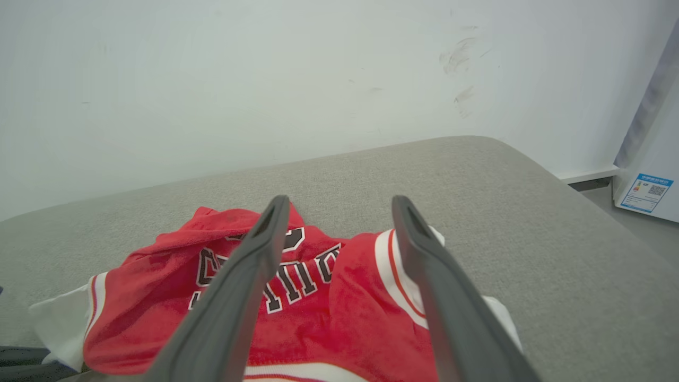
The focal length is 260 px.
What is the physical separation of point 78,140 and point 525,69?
1.08 meters

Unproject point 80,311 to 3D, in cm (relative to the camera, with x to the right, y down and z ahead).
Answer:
(-21.0, 10.1, 20.0)

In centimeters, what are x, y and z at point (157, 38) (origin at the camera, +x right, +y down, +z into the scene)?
(-36.6, -30.2, 51.0)

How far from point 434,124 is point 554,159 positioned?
39.6 centimetres

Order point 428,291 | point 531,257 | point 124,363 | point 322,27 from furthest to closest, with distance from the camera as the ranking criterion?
point 322,27 → point 531,257 → point 124,363 → point 428,291

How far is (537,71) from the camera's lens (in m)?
0.59

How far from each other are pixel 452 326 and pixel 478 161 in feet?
1.32

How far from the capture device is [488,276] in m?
0.24

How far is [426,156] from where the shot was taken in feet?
1.43

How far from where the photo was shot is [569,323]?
0.20 m

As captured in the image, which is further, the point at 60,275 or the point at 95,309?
the point at 60,275

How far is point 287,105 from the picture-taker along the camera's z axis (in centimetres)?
59.8

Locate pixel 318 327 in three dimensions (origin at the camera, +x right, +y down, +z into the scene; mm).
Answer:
(-16, 113, 207)

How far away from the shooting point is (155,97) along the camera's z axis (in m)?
0.57

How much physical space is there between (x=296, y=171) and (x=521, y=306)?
35.5 cm

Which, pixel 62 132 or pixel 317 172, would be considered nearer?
pixel 317 172

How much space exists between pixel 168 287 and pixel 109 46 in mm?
580

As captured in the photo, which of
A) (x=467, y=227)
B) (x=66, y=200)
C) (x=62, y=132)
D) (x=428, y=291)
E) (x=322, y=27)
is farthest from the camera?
(x=66, y=200)

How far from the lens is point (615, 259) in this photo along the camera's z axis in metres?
0.23

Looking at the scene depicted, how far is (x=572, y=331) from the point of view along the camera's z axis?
7.48 inches

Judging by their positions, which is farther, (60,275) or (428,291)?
(60,275)

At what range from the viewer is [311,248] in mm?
240

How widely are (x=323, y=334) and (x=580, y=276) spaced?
23.5 cm
